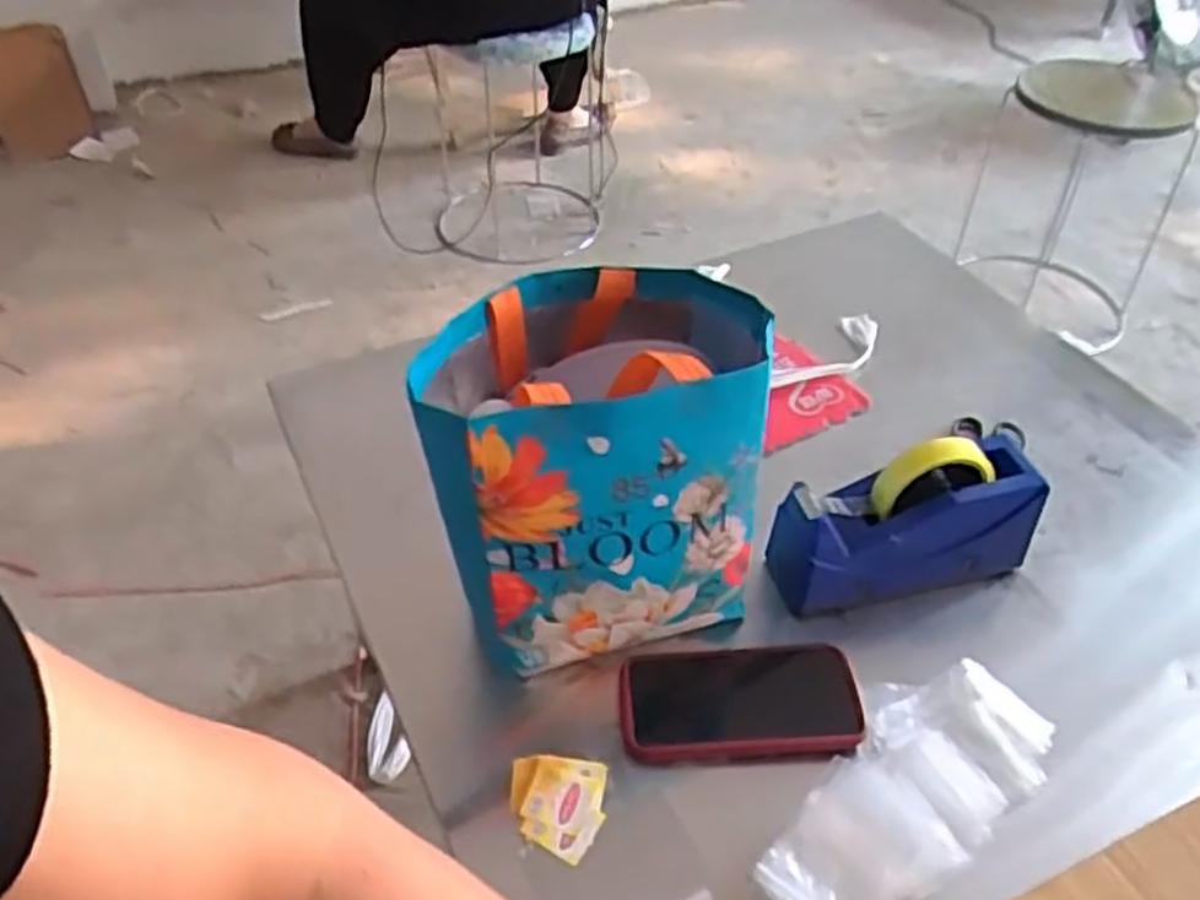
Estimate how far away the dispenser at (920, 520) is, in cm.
78.0
